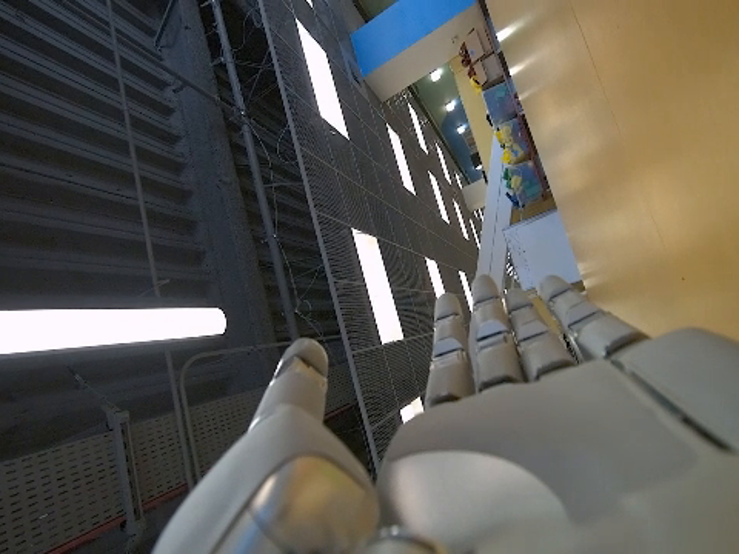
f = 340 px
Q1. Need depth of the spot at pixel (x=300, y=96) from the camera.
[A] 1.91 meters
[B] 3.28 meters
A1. B

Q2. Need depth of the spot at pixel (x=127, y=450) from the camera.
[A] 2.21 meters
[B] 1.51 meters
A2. B

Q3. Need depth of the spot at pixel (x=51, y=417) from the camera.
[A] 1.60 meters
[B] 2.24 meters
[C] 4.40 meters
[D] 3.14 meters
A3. A

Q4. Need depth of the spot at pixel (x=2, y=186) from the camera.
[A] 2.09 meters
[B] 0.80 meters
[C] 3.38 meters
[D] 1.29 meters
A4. A

